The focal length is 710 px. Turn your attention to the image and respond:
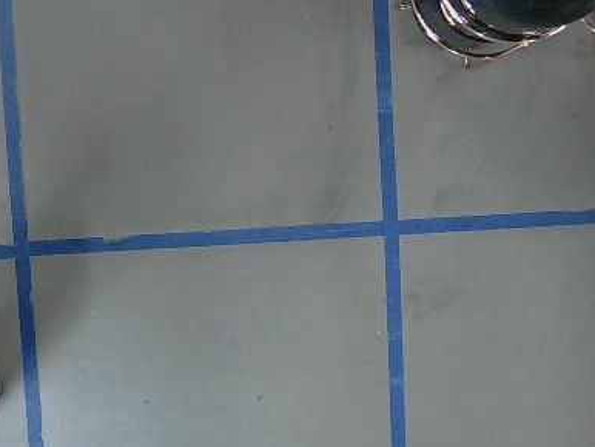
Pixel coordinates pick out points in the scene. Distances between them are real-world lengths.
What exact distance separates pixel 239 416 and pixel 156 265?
11.6 cm

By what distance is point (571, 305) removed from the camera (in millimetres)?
476

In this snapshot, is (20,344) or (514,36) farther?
(20,344)

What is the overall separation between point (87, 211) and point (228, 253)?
97mm

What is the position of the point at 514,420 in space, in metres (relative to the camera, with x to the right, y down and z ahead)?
(0.146, 0.133, 0.483)

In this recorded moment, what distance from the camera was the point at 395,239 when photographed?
0.471 meters

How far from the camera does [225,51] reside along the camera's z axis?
0.460 m

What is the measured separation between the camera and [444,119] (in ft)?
1.525

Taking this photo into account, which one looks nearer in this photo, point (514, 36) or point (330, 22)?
point (514, 36)

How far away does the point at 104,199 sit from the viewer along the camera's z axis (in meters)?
0.467

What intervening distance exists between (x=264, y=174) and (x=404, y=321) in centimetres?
13.5

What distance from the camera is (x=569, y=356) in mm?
479

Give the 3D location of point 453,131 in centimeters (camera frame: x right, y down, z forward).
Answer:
(10.2, -6.0, 46.6)

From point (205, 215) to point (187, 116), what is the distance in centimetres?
6.5

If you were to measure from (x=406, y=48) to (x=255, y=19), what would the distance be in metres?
0.099

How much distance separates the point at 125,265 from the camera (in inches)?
18.55

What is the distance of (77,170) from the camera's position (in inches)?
18.32

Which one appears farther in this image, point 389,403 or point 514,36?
point 389,403

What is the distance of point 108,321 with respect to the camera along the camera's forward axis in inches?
18.68

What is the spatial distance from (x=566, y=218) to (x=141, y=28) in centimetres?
30.5

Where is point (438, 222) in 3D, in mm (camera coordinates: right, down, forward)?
(93, -1, 471)
